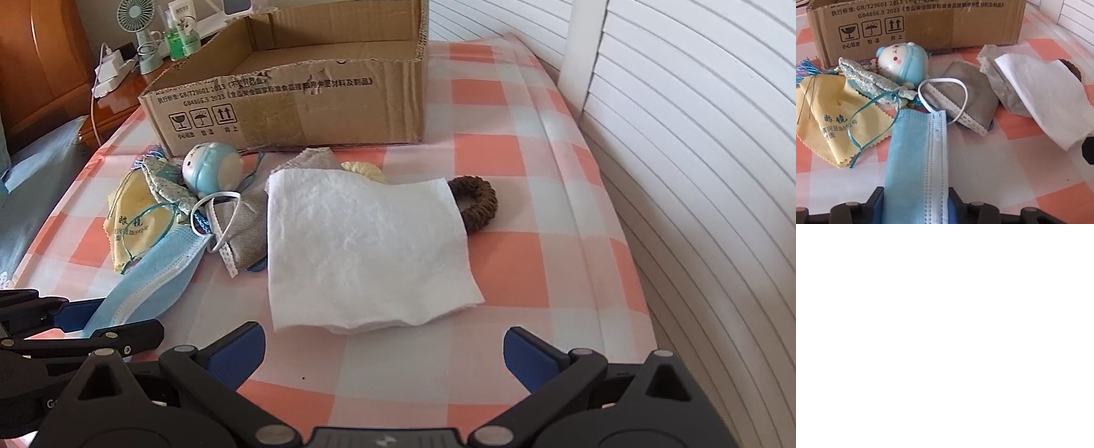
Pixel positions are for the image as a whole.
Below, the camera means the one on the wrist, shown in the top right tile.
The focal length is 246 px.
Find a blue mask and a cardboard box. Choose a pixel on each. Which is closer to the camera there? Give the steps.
Blue mask: at (916, 163), depth: about 15.7 cm
Cardboard box: at (918, 18), depth: about 24.4 cm
Compare the depths: 15.7 < 24.4
Closer: blue mask
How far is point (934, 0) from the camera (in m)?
0.231
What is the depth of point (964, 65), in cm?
25.0
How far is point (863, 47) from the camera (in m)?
0.256
